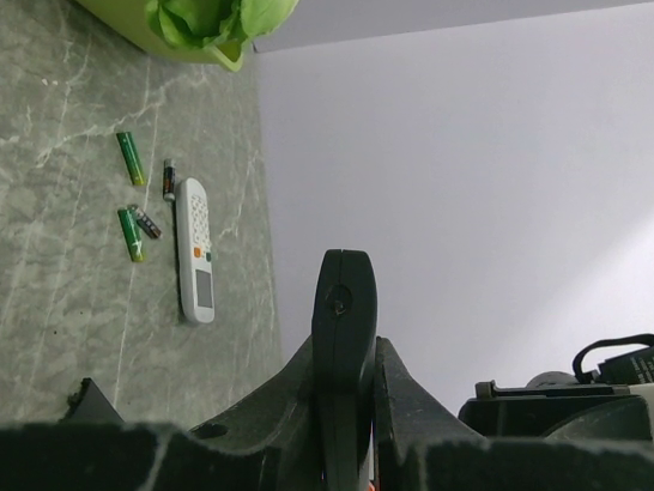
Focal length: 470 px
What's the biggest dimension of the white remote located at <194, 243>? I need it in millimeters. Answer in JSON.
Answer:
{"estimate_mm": 141}
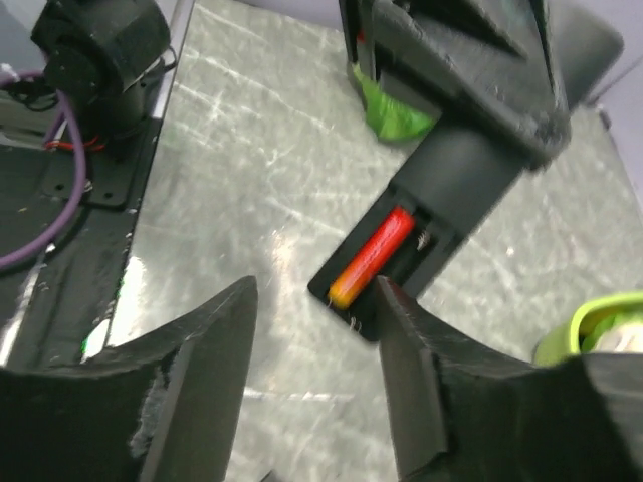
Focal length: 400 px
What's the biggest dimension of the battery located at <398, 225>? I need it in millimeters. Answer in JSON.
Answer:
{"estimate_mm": 46}
